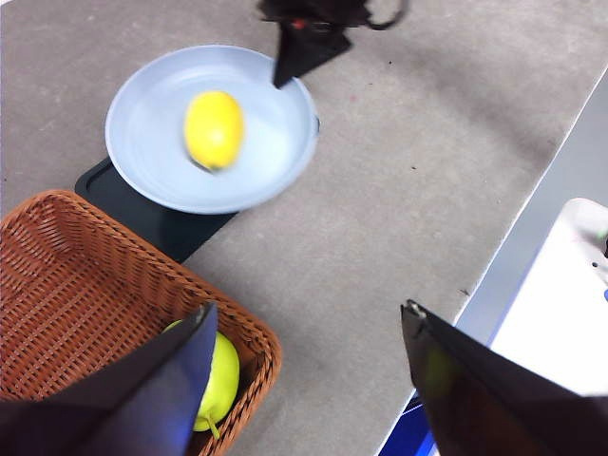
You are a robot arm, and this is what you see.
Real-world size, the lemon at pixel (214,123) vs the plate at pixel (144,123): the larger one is the plate.
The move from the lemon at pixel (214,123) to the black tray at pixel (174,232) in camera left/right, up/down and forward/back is 41 mm left, 119 mm down and 10 mm back.
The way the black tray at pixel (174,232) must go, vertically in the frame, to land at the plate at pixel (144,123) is up.
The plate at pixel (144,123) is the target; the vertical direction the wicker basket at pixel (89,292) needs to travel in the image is up.
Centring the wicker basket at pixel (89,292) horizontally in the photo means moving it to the right.
